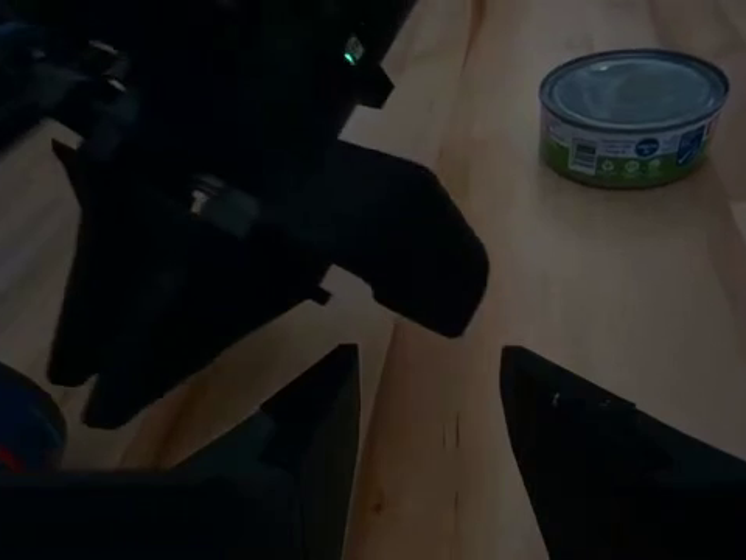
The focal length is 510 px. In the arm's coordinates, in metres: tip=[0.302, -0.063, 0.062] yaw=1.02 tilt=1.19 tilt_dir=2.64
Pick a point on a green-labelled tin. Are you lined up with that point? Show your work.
Green-labelled tin: pixel (633, 101)
Going straight down, the gripper lands at: (452, 508)
Error right in the picture ≈ 0.103 m
Error up in the picture ≈ 0.165 m
Picture right, in the arm's axes = (cos(yaw), sin(yaw)) = (cos(1.02), sin(1.02)) = (0.523, 0.852)
Picture up, in the arm's axes = (-sin(yaw), cos(yaw)) = (-0.852, 0.523)
Move = error right × picture right + error up × picture up = 0.103 × (0.523, 0.852) + 0.165 × (-0.852, 0.523) = (-0.087, 0.174) m
Goal = tip + move = (0.302, -0.063) + (-0.087, 0.174) = (0.215, 0.111) m
Length of the move = √((-0.087)² + 0.174²) = 0.195 m
Lined up (within 0.02 m)? 0.195 ≥ 0.02, so no
